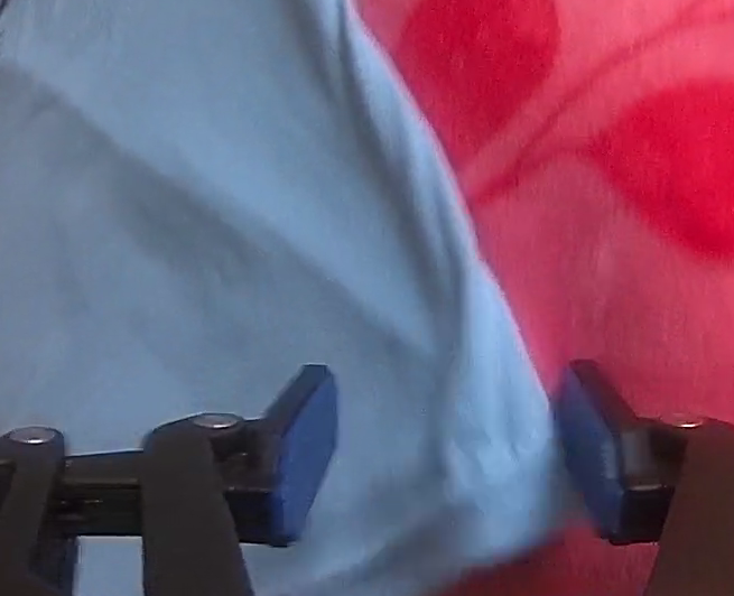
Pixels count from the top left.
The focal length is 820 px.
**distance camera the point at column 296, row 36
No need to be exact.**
9 in

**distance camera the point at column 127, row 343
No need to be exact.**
11 in

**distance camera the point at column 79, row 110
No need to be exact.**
12 in

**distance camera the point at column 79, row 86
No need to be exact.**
12 in

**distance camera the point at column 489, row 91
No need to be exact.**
7 in

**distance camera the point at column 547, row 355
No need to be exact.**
7 in

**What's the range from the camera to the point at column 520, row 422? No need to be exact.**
6 in

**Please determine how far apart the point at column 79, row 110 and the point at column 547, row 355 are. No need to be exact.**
9 in

